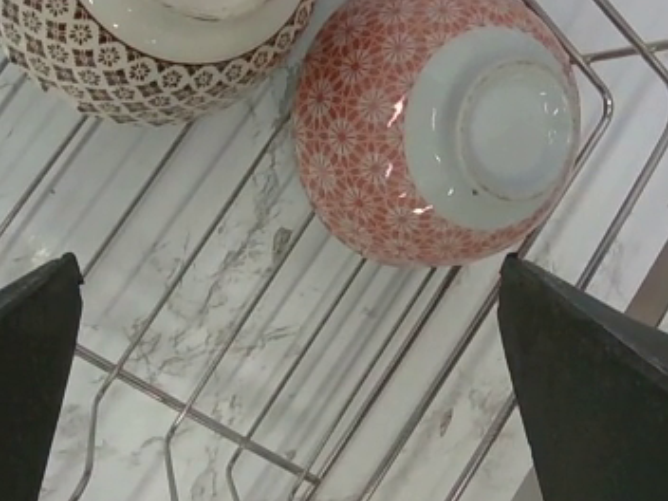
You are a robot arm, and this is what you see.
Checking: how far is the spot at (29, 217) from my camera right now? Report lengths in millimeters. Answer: About 264 millimetres from the camera.
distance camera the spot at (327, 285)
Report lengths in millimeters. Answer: The depth is 324 millimetres.
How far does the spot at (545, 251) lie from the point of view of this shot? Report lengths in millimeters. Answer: 373 millimetres from the camera.
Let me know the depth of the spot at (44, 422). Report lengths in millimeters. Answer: 130 millimetres.
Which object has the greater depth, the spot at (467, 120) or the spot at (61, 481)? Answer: The spot at (61, 481) is farther.
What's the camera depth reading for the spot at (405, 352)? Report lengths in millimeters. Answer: I'd say 323 millimetres.
